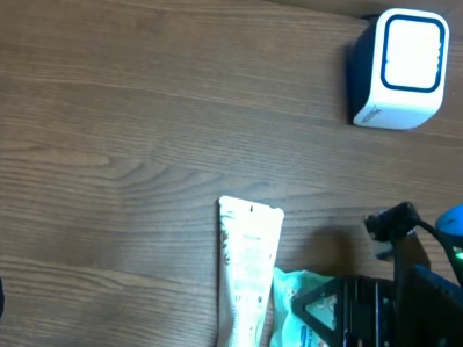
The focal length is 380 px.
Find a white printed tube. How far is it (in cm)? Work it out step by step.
Location: (251, 219)
Edges: (219, 278), (272, 280)
Size in pixels = √((272 − 219)² + (280 − 278)²) = 53 px
Physical size ≈ 5.5 cm
Depth = focal length × physical size ÷ size in pixels = 380 × 5.5 ÷ 53 = 39.4 cm
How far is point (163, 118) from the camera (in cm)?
45.6
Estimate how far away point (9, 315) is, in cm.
37.7
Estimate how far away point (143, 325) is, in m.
0.387
